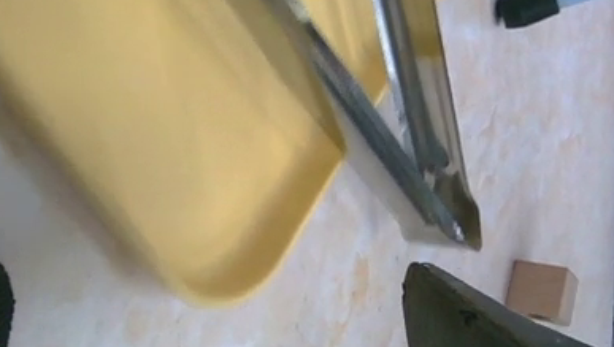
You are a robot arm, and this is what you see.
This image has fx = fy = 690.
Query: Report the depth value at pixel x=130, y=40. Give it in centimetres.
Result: ~16.7 cm.
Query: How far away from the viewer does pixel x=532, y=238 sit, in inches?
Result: ~18.0 in.
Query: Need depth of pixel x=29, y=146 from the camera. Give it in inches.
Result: ~5.8 in.
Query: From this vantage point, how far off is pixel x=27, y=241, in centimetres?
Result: ~14.9 cm.
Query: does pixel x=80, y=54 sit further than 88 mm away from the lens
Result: Yes.
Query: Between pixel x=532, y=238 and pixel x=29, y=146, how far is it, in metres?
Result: ~0.373 m.
